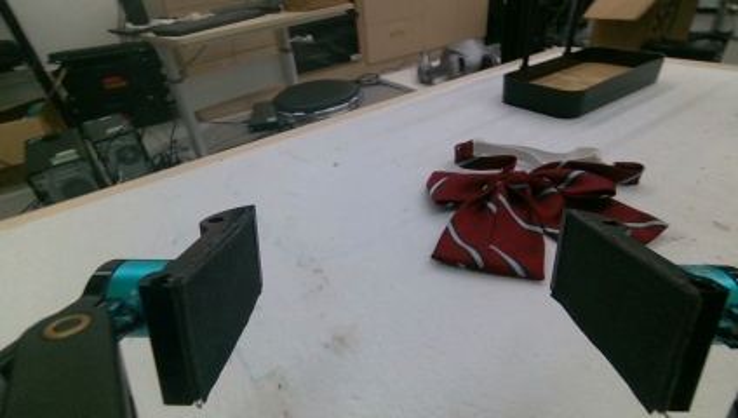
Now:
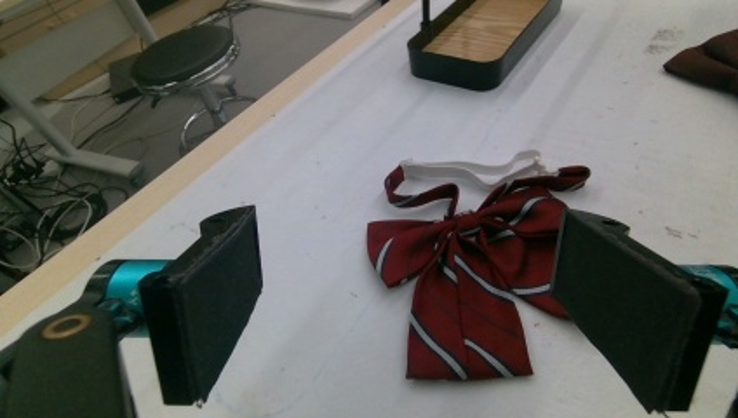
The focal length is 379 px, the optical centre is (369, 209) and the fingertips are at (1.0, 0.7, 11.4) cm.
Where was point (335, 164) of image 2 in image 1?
[418, 139]
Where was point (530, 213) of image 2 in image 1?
[576, 179]
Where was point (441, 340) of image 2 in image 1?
[469, 241]
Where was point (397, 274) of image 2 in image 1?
[445, 197]
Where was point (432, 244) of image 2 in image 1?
[482, 186]
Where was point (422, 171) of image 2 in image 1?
[489, 148]
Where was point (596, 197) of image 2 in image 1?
[647, 193]
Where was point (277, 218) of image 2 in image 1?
[360, 161]
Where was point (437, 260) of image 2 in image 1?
[483, 196]
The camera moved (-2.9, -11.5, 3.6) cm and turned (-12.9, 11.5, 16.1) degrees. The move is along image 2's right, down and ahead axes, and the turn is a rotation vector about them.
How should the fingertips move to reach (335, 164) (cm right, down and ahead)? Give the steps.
Same point in image 1: (418, 139)
Lens distortion: small
With the camera's turn undone = (418, 139) rotated by (12.9, -11.5, -16.1) degrees = (308, 45)
Disparity in y = 45 - 164 = -119 px
Pixels from centre = 45 - 209 = -164 px
Depth = (focal length * move down - pixels from centre * move ahead) / disparity = (379 * (-11.5) - (-164) * 3.6) / (-119) = (-4358.5 - (-590.4)) / (-119) = -3768.1 / (-119) = 31.7 cm
Right of the camera = (x - centre x) * depth / focal length = (335 - 369) * 31.7 / 379 = -2.8 cm
Down from the camera = (y - centre y) * depth / focal length = (164 - 209) * 31.7 / 379 = -3.8 cm
From the fingertips = (right, down, depth) - fingertips = (-2.8, -3.8, 31.7) - (1.0, 0.7, 11.4) = (-3.8, -4.5, 20.3) cm
Is that point where the fingertips would close? no
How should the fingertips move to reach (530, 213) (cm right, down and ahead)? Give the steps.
Same point in image 1: (576, 179)
Lens distortion: small
With the camera's turn undone = (576, 179) rotated by (12.9, -11.5, -16.1) degrees = (468, 51)
Disparity in y = 51 - 213 = -162 px
Pixels from centre = 51 - 209 = -158 px
Depth = (focal length * move down - pixels from centre * move ahead) / disparity = (379 * (-11.5) - (-158) * 3.6) / (-162) = (-4358.5 - (-568.8)) / (-162) = -3789.7 / (-162) = 23.4 cm
Right of the camera = (x - centre x) * depth / focal length = (530 - 369) * 23.4 / 379 = 9.9 cm
Down from the camera = (y - centre y) * depth / focal length = (213 - 209) * 23.4 / 379 = 0.2 cm
From the fingertips = (right, down, depth) - fingertips = (9.9, 0.2, 23.4) - (1.0, 0.7, 11.4) = (8.9, -0.5, 12.0) cm
Is that point where the fingertips would close? no
